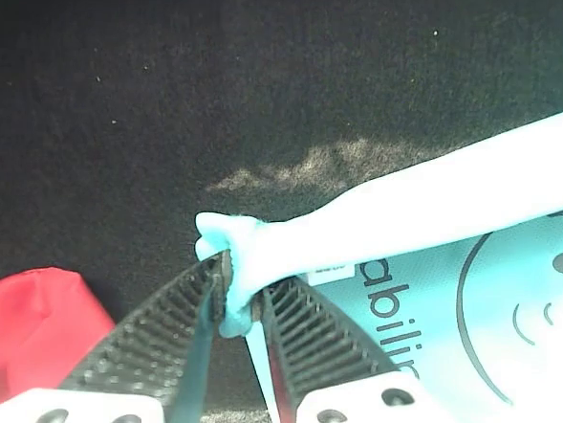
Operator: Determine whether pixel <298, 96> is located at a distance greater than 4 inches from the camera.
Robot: Yep.
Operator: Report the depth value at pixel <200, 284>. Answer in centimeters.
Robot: 12 centimeters.
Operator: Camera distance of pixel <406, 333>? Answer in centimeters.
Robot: 17 centimeters.
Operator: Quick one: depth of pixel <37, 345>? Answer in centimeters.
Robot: 19 centimeters.
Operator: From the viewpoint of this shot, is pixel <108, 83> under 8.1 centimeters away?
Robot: Nope.
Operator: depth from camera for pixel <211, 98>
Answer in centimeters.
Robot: 18 centimeters.
